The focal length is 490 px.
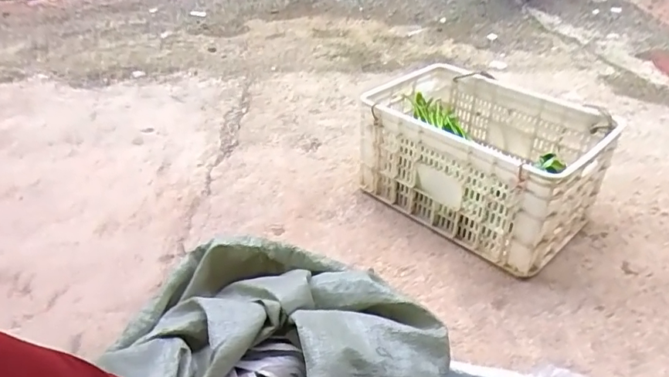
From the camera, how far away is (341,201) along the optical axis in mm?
1472

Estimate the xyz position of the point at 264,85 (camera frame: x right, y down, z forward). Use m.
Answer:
(-0.308, -0.454, 2.137)

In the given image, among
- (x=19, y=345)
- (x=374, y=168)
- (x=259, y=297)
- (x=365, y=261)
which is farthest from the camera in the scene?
(x=374, y=168)

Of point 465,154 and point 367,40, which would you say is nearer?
point 465,154

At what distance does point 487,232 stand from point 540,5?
1731 millimetres

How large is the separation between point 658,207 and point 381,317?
3.359 feet

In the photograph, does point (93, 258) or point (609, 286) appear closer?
point (609, 286)

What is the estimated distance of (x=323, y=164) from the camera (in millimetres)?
1646

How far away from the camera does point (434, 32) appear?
2.263 metres

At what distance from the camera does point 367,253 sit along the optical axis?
1294 mm

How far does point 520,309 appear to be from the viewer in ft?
3.662

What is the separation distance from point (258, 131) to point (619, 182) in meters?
1.274

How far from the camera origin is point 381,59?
7.285 feet

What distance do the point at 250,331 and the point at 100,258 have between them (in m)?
0.725

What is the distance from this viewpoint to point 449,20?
7.857 ft

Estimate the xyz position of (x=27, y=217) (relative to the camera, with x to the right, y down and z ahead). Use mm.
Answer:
(-952, 90, 1504)

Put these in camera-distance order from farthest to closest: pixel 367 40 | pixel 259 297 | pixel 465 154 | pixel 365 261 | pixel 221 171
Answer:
pixel 367 40
pixel 221 171
pixel 365 261
pixel 465 154
pixel 259 297

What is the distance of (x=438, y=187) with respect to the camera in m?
1.271

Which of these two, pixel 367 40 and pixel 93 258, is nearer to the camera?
pixel 93 258

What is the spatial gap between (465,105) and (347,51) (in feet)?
3.042

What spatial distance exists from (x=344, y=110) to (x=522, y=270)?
0.969 m

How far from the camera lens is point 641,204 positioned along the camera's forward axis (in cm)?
139.6

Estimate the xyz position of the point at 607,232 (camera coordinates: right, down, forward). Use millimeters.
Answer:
(738, 118, 1311)
